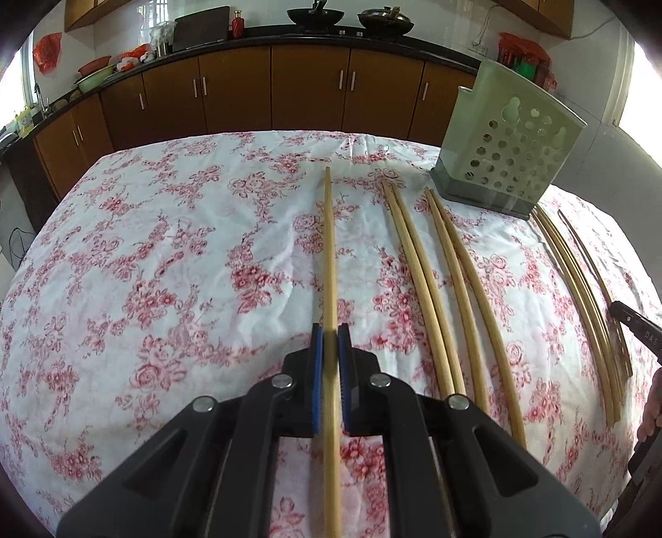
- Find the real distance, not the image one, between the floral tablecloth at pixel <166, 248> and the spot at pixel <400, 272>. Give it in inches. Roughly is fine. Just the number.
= 7
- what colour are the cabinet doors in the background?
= brown
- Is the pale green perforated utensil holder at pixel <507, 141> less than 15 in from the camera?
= Yep
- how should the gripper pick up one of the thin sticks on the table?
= Close the jaws gently around the middle of a single stick and lift it slowly so it stays balanced.
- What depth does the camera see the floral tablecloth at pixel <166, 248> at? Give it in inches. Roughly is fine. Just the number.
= 6
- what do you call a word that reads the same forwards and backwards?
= It's called a palindrome, like "level".
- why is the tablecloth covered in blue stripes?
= It isn't striped, it has a pinkish-red floral print on white.
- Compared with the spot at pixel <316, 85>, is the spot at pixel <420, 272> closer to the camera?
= Yep
